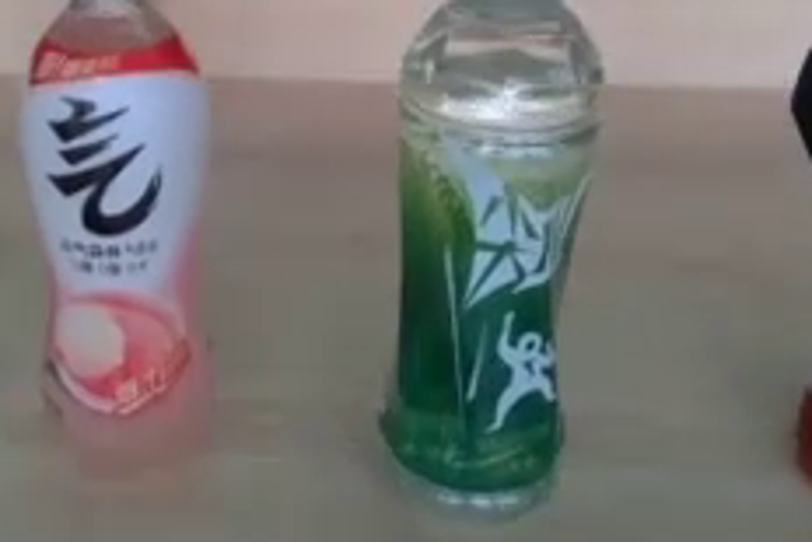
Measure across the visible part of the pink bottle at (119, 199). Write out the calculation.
Actual span ≈ 5.5 cm
Edges: (33, 199), (197, 199)
Span in the image = 197 − 33 = 164 px
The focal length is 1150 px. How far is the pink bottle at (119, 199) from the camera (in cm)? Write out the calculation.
Depth = focal length × actual span ÷ span in the image = 1150 × 5.5 ÷ 164 = 38.6 cm
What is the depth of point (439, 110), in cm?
34.9
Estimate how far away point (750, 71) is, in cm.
80.8
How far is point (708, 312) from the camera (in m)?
0.568
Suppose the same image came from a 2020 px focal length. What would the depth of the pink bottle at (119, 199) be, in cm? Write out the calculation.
Depth = focal length × actual span ÷ span in the image = 2020 × 5.5 ÷ 164 = 67.7 cm
